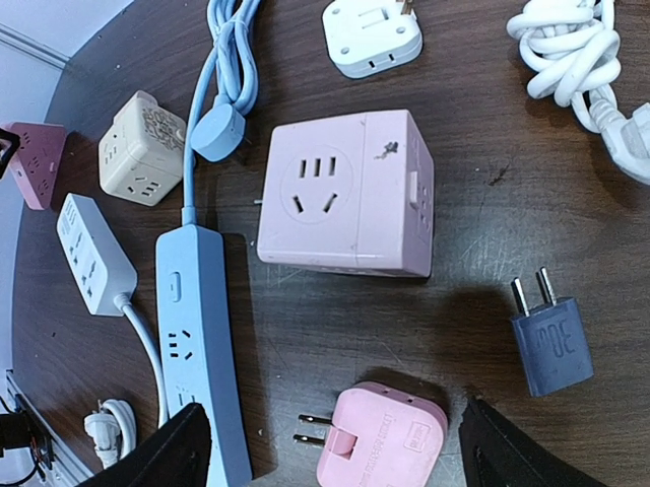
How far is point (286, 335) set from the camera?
19.1 cm

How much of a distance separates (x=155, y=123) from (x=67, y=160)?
1.047 feet

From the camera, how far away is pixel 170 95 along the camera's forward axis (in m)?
0.287

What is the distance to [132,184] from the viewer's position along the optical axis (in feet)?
0.729

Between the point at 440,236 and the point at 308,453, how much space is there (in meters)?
0.141

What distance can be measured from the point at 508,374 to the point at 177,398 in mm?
188

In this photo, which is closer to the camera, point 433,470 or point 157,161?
point 433,470

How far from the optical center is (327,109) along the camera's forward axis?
203 millimetres

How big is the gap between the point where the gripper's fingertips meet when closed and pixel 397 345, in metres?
0.078

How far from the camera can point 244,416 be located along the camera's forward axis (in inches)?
7.67

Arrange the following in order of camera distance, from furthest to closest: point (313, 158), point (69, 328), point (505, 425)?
point (69, 328), point (313, 158), point (505, 425)

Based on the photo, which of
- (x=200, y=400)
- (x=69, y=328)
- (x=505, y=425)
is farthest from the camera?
(x=69, y=328)

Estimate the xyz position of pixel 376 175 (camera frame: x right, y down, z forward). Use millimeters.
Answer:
(16, -23, 117)

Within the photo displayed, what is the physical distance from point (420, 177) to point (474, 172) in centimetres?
4.2

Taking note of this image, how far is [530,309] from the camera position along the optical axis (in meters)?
0.127

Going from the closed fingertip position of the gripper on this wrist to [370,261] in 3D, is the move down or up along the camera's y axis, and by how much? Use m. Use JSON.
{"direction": "up", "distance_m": 0.048}

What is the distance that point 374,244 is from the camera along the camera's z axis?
0.114m

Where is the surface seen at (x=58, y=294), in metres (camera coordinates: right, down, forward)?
(-0.354, 0.069, 0.348)

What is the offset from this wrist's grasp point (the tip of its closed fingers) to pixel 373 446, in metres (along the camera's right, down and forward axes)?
(0.019, 0.042, 0.050)

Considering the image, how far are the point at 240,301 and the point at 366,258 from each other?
0.121 metres

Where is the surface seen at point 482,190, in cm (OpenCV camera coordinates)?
(7.5, -2.5, 15.6)

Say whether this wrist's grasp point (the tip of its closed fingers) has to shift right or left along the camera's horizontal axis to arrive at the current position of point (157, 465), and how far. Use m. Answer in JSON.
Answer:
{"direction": "left", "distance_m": 0.040}

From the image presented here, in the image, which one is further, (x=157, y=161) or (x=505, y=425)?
(x=157, y=161)

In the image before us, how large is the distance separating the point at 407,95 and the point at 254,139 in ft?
0.349

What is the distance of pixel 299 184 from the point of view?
0.131m

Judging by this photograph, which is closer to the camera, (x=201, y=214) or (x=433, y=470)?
(x=433, y=470)

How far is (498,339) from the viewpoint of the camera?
14.2 cm
